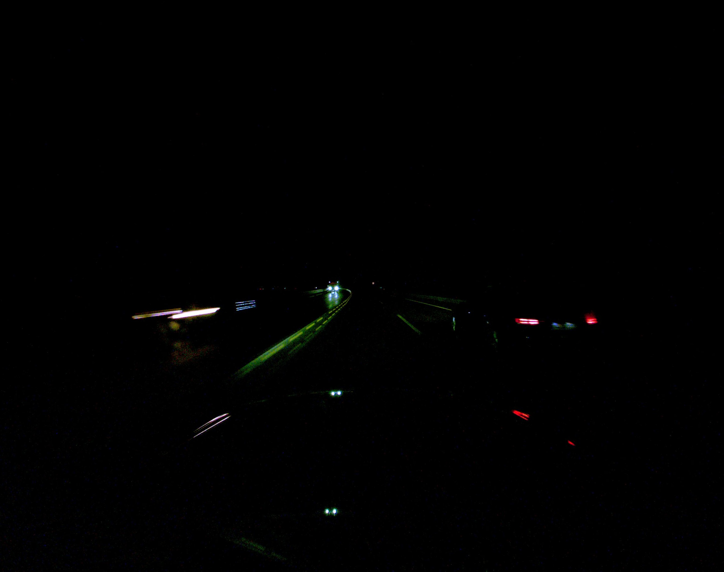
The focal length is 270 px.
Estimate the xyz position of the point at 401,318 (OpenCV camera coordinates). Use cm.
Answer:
(160, 160, 1271)

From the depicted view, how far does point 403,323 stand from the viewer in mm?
11035

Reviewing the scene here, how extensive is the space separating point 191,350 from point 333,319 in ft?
21.8

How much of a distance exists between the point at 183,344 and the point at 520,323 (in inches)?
327

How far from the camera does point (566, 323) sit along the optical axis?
426 cm

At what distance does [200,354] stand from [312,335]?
2.80 m

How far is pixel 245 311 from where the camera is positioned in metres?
12.2

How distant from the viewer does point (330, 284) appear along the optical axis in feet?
246

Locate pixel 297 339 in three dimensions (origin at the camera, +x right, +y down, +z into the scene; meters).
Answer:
(-1.63, 1.29, 6.39)

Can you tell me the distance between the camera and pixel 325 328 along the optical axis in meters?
10.0

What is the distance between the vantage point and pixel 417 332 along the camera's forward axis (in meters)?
8.78

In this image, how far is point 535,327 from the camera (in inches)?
183

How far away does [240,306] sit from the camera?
1166cm

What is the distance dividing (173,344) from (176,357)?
188 centimetres

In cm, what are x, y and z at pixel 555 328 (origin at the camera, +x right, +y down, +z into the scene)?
(295, 67, 424)

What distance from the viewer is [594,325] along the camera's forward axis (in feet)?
13.7
